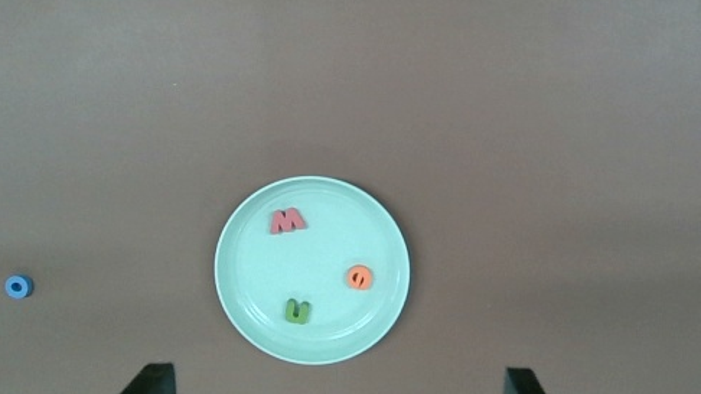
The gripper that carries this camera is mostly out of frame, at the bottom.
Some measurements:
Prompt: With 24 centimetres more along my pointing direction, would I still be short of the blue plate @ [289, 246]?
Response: Yes

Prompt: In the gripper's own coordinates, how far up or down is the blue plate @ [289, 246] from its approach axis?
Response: Down: 6.1 centimetres

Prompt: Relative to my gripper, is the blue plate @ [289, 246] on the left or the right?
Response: Left

